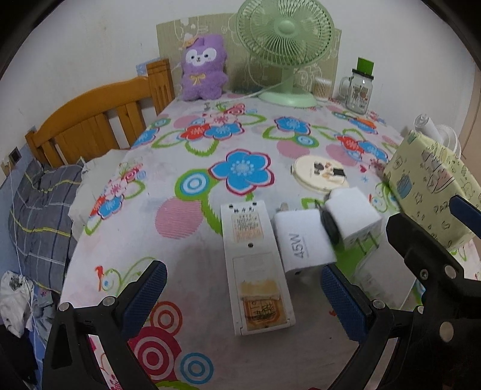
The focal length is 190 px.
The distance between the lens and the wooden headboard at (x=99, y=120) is 0.500 meters.
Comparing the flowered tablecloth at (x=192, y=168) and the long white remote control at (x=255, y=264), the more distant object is the flowered tablecloth.
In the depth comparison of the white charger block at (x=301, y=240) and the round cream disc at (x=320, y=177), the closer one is the white charger block.
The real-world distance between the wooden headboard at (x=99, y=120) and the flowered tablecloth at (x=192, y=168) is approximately 0.630 meters.
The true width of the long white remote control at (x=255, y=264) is 0.043 meters.
